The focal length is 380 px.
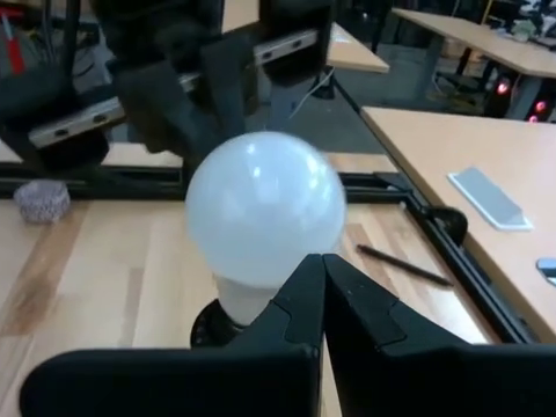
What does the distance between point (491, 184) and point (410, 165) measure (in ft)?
0.526

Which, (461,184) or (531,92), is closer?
(461,184)

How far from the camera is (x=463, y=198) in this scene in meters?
0.694

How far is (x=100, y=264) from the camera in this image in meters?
0.464

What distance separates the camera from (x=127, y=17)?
184 mm

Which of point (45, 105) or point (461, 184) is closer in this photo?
point (45, 105)

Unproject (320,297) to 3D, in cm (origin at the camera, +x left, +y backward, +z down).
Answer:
(-0.9, -7.6, 1.8)

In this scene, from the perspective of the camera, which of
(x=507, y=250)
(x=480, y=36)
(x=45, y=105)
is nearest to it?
(x=45, y=105)

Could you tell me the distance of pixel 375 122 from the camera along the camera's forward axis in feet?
3.096

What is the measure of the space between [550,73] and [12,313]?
8.584 feet

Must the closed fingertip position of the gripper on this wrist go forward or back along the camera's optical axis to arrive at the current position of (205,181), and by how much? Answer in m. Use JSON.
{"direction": "forward", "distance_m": 0.022}

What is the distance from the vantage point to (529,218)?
668mm

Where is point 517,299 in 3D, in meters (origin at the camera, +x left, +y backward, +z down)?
(-0.332, -0.506, 0.126)

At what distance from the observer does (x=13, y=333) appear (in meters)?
0.380

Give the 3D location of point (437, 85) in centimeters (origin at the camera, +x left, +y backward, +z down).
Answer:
(-156.1, -360.5, -120.9)

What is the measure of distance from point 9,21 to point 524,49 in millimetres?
2969

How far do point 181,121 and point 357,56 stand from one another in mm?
1542

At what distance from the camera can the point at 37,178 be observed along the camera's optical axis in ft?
1.855

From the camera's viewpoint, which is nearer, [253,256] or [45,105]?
[253,256]

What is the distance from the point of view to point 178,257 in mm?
491

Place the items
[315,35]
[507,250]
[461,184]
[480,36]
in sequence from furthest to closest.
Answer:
1. [480,36]
2. [461,184]
3. [507,250]
4. [315,35]

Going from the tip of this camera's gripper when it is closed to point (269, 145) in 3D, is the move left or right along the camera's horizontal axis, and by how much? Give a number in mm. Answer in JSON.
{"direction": "left", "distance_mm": 19}

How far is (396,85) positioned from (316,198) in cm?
391.7

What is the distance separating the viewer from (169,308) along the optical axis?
42.5 centimetres

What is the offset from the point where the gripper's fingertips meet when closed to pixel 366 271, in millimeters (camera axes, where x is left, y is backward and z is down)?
(-105, -402, 68)

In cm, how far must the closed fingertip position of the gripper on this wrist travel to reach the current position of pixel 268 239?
2.6

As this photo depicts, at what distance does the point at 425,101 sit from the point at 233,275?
369.5 centimetres
